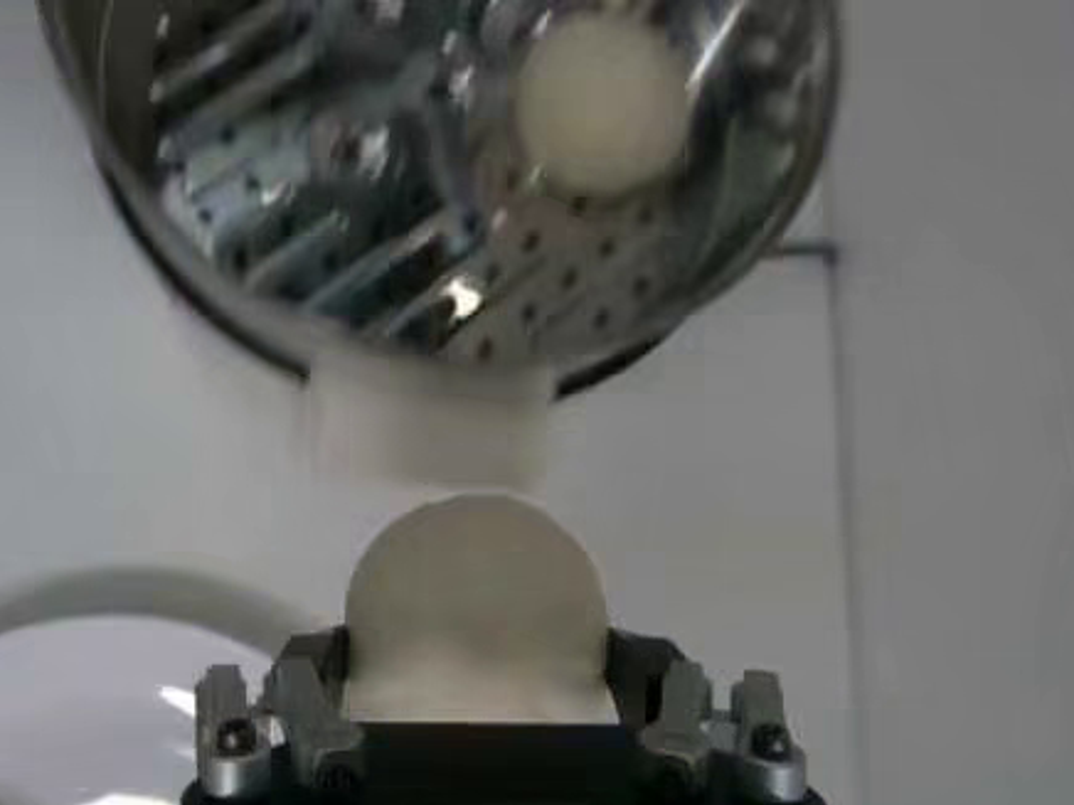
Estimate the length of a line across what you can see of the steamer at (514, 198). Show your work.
Actual size: about 23.8 cm
Edges: (117, 198), (804, 198)
Apparent size = 804 - 117 = 687 px
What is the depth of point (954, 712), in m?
0.42
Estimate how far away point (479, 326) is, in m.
0.34
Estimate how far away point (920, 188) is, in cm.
47.6
